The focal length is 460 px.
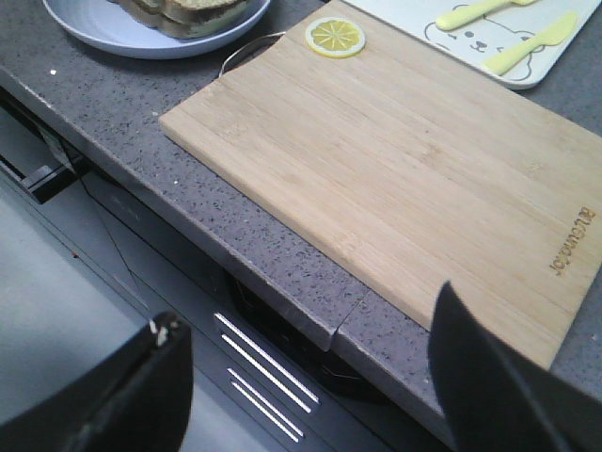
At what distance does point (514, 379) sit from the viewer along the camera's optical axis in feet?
0.257

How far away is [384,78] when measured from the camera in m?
0.418

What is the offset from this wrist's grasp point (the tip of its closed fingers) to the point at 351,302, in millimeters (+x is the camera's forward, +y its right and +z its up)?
(198, 33, -28)

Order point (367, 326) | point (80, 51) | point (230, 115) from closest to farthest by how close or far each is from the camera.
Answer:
point (367, 326)
point (230, 115)
point (80, 51)

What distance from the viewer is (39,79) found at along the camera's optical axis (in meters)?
0.413

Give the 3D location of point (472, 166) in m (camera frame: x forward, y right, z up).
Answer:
(0.368, 0.138, 0.039)

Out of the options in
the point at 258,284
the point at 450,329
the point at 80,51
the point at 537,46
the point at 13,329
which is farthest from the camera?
the point at 13,329

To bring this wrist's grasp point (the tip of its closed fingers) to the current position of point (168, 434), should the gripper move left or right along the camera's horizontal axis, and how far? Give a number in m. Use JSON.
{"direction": "left", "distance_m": 0.031}

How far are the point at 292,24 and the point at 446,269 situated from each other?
0.307 meters

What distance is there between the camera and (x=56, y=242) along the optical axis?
1235 millimetres

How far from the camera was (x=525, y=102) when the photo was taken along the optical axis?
41.3 cm

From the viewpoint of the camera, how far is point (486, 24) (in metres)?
0.497

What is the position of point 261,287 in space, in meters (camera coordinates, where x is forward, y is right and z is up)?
(0.331, -0.026, -0.052)

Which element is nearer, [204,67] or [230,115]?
[230,115]

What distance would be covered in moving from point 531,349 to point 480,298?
4.2 centimetres

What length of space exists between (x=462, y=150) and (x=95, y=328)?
3.335 ft

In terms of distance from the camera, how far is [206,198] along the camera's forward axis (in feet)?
1.163

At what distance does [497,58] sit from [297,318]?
32.6cm

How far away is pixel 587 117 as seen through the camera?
433mm

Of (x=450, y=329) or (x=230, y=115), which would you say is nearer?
(x=450, y=329)

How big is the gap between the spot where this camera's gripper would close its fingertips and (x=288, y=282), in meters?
0.204

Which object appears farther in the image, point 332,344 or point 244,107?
point 244,107

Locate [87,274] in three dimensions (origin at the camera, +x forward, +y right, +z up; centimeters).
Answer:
(119.5, -53.9, -15.2)

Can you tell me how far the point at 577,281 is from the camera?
316 mm

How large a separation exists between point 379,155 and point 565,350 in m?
0.186

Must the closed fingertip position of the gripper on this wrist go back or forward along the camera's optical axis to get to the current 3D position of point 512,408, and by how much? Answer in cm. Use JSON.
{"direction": "back", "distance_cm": 4.2}

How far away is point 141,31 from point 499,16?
0.375 metres
